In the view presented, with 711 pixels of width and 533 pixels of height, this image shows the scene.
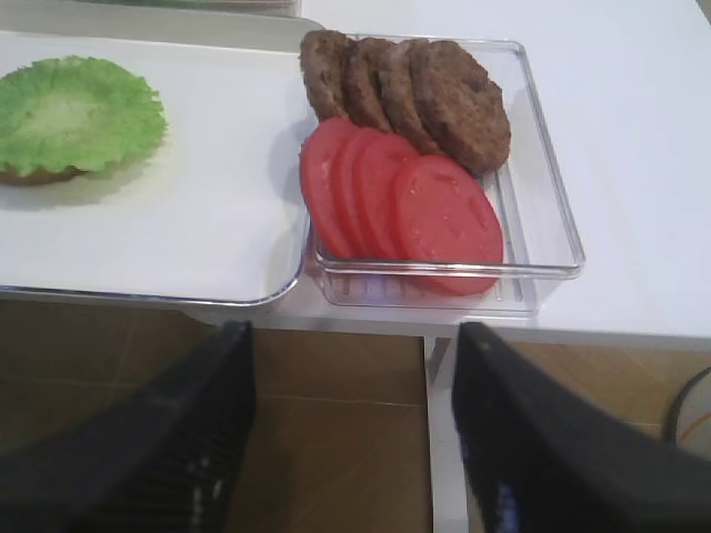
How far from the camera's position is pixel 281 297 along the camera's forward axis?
274 mm

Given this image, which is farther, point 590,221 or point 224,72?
point 224,72

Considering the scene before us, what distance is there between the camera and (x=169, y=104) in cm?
38.5

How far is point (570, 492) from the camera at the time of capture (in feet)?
0.207

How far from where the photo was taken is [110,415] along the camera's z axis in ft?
0.257

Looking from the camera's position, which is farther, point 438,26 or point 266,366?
point 266,366

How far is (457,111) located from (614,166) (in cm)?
13.1

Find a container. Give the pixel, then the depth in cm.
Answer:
[544, 222], 32.9 cm

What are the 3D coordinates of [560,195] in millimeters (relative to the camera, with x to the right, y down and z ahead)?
(109, -29, 294)

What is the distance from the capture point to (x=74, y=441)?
70 millimetres

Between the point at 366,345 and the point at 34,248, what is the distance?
3.122ft

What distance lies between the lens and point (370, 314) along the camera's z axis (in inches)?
11.67

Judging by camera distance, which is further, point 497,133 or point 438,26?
point 438,26

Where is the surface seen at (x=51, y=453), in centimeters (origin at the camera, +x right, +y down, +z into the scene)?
(-3.7, 2.5, 6.6)

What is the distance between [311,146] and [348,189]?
0.093 ft

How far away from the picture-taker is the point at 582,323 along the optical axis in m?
0.304

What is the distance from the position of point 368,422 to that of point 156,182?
87.7cm

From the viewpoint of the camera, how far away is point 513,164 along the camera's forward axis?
0.368 meters
